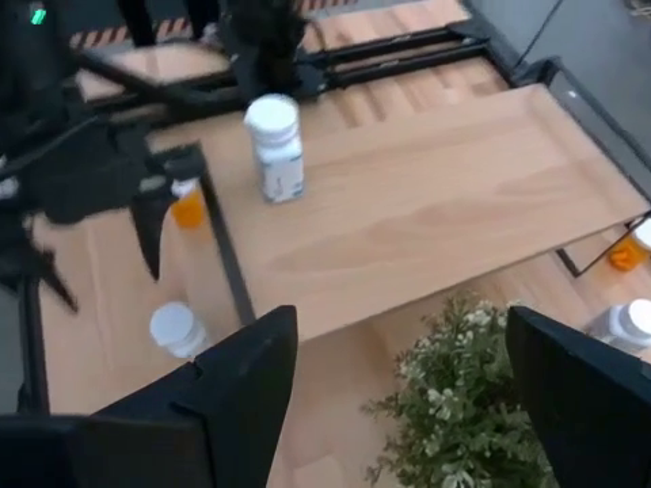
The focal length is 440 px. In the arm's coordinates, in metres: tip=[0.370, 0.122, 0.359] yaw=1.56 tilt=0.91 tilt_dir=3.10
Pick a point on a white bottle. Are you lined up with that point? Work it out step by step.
White bottle: at (270, 115)
Where the gripper would land if it went straight down: (357, 466)
Error right in the image ≈ -0.077 m
Error up in the image ≈ 0.225 m
Image right, in the arm's axes = (cos(yaw), sin(yaw)) = (cos(1.56), sin(1.56)) = (0.011, 1.000)
Image up, in the arm's axes = (-sin(yaw), cos(yaw)) = (-1.000, 0.011)
Move = error right * image right + error up * image up = -0.077 * (0.011, 1.000) + 0.225 * (-1.000, 0.011) = (-0.226, -0.075) m
Goal = tip + move = (0.370, 0.122) + (-0.226, -0.075) = (0.144, 0.047) m
Length of the move = sqrt((-0.226)^2 + (-0.075)^2) = 0.238 m
Lined up (within 0.02 m)? 0.238 >= 0.02, so no
